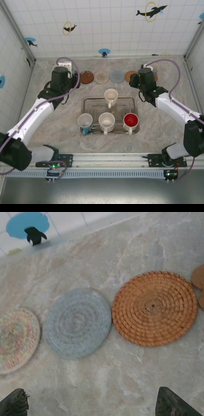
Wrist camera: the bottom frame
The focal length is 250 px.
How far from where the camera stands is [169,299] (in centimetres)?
31.1

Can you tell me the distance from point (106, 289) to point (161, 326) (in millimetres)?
102

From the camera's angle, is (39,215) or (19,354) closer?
(19,354)

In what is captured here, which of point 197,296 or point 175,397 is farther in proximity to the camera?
point 197,296

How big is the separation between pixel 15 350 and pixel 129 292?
0.187m

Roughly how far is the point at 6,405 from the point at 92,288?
30.3cm

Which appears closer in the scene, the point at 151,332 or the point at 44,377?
the point at 151,332

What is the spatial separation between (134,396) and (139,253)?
20.8cm

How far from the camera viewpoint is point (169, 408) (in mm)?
81

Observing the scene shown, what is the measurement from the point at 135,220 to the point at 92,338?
0.217 meters

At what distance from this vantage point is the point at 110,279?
367 mm

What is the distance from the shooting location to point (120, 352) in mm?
306

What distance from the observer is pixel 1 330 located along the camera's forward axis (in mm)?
385

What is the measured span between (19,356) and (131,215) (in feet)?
0.999

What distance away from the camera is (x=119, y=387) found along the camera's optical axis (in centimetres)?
28.6

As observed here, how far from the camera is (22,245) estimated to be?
0.509m

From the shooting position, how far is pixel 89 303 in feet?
1.149

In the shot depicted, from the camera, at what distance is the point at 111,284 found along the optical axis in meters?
0.361

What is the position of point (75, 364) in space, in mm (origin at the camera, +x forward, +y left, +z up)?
(319, 35, -67)

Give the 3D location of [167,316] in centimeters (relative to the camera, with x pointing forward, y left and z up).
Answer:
(30.2, -7.9, -0.3)

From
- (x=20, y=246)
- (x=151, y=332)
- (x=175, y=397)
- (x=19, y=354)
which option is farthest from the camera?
(x=20, y=246)

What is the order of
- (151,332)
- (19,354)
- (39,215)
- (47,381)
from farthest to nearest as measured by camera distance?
1. (39,215)
2. (19,354)
3. (47,381)
4. (151,332)

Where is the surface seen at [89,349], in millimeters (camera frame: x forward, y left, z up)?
(316, 17, -45)
